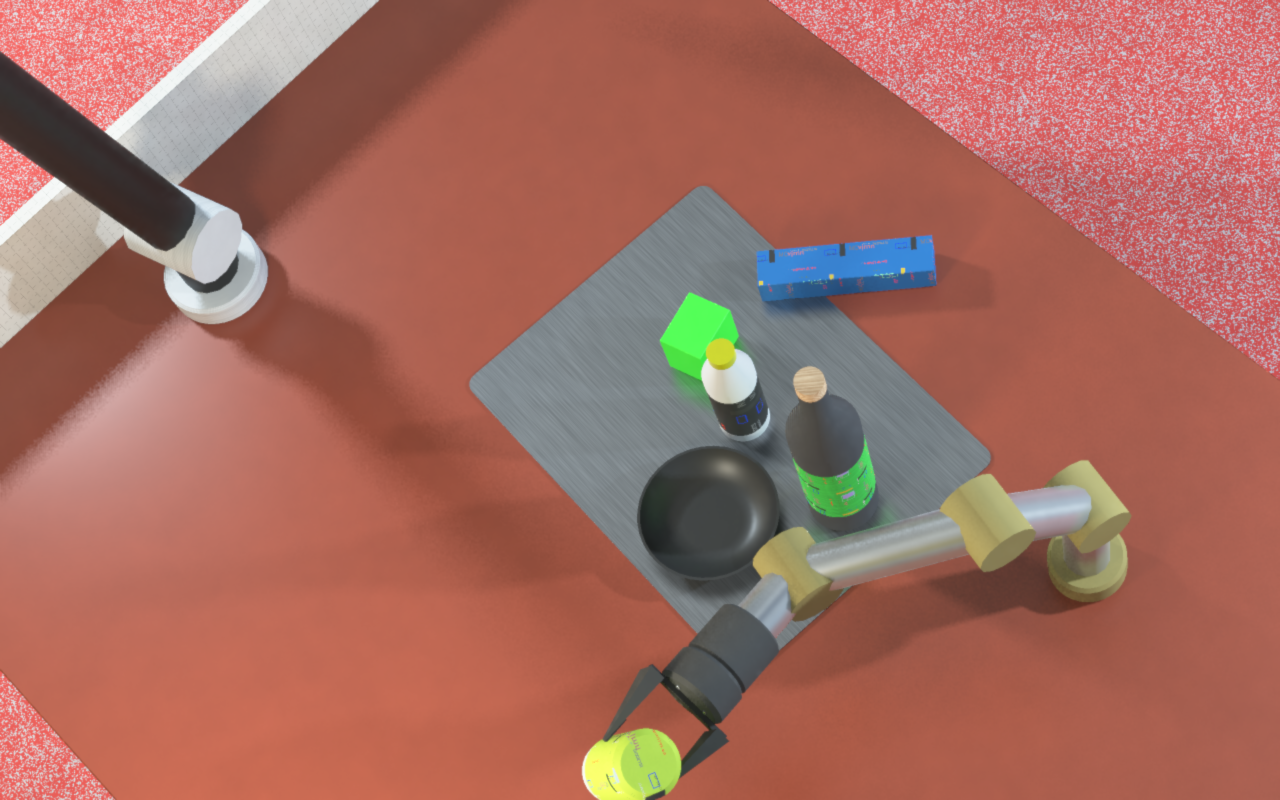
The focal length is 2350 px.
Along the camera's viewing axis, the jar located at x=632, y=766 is 2.09 m out.
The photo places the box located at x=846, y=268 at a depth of 2.58 m.
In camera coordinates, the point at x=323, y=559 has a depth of 2.60 m.
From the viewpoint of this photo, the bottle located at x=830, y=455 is 2.32 m away.
